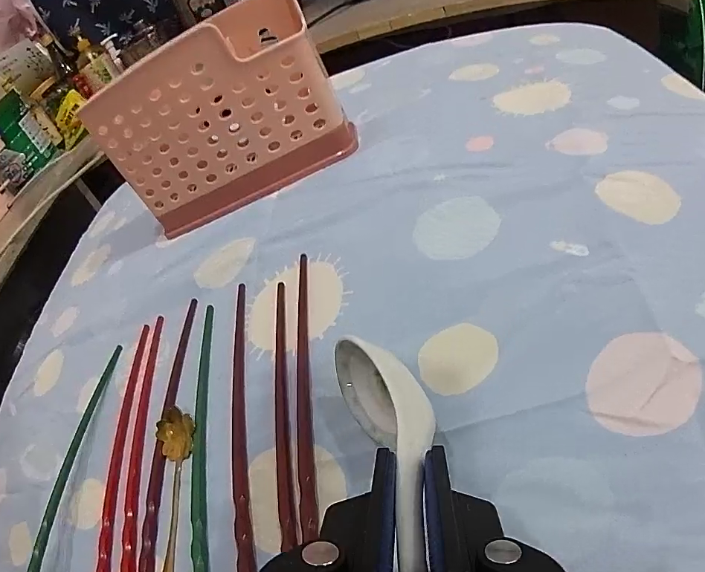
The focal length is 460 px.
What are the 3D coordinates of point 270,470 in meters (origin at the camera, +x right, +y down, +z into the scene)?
(-0.038, 0.080, 0.190)

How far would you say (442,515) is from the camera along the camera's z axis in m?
0.08

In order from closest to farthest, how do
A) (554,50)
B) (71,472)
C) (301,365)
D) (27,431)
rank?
(301,365)
(71,472)
(27,431)
(554,50)

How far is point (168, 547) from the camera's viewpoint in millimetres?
183

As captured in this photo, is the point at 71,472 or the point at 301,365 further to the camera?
the point at 71,472

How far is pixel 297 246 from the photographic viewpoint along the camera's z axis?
0.954 feet

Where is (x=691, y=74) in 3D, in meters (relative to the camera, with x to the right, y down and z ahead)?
(0.610, -0.433, 0.628)

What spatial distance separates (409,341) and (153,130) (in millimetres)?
255

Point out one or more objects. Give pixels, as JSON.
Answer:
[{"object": "white ceramic spoon", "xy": [390, 405]}]

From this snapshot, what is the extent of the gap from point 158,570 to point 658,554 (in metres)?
0.21

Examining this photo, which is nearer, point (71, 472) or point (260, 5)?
point (71, 472)

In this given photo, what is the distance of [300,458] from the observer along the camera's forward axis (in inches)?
7.25

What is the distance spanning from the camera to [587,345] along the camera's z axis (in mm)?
167

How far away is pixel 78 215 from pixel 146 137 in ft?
1.52

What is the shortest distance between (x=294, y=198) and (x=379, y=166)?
0.215ft

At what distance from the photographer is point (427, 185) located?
28.0cm

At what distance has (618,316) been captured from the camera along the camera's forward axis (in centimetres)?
17.0

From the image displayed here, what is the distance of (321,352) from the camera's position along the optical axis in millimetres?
223
